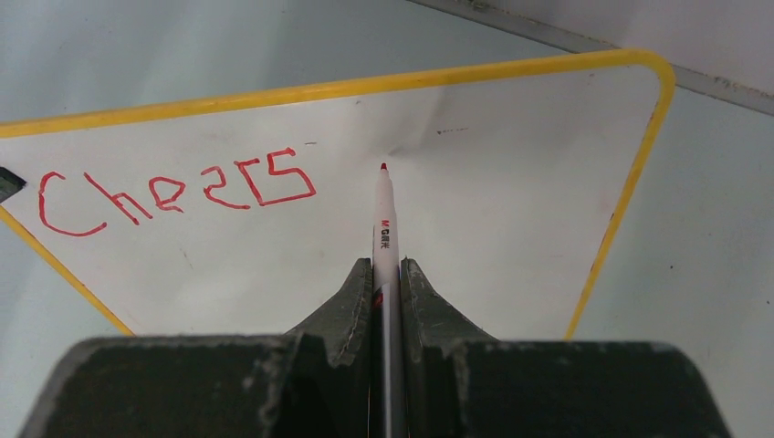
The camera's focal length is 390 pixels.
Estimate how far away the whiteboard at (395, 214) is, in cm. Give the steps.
Actual span ≈ 34.9 cm
Edges: (42, 254), (633, 188)
Apparent span = √((633 − 42)² + (254 − 188)²) = 595 px
Depth = focal length × actual span / apparent span = 390 × 34.9 / 595 = 22.9 cm
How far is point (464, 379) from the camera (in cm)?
3.2
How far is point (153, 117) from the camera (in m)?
0.179
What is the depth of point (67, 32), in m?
0.439
